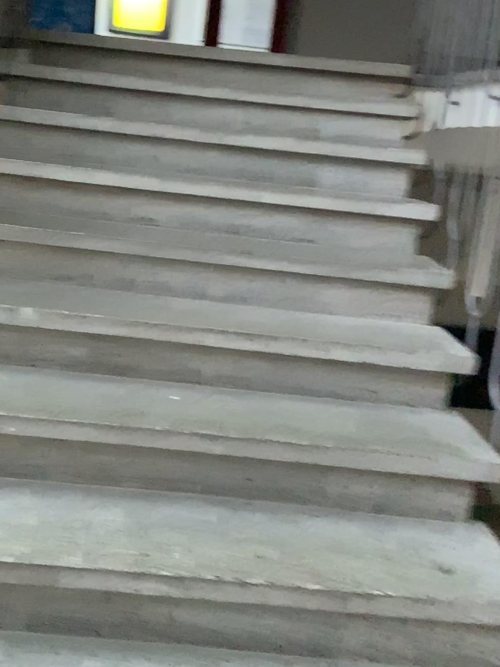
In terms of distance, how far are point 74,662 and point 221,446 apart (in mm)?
533

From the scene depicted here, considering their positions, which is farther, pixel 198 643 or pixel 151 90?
pixel 151 90

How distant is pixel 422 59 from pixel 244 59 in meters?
0.78

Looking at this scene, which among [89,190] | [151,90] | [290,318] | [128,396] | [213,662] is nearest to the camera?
[213,662]

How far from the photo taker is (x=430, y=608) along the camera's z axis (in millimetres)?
1531

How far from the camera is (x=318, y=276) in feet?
7.72

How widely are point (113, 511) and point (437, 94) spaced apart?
1.61m

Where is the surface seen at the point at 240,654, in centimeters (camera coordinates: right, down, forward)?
(-2, 60, 155)

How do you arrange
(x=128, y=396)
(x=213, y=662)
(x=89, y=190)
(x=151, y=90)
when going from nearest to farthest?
(x=213, y=662) < (x=128, y=396) < (x=89, y=190) < (x=151, y=90)

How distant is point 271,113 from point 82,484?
1.78 m

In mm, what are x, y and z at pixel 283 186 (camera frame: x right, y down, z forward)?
(108, -478, 2675)

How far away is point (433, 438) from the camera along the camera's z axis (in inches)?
73.6

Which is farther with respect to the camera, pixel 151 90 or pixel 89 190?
pixel 151 90

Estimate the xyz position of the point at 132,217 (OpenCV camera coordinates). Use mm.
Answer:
(-358, -352, 2479)

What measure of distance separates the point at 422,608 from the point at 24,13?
13.8 feet

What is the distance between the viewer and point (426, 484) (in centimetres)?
187

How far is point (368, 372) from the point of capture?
2.11 m

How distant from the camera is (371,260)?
2392 millimetres

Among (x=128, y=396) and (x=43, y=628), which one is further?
(x=128, y=396)

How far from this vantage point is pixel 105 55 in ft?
10.6

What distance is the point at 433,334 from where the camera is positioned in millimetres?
2154

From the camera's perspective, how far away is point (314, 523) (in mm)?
1760

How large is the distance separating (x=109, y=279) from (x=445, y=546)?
1.11 meters
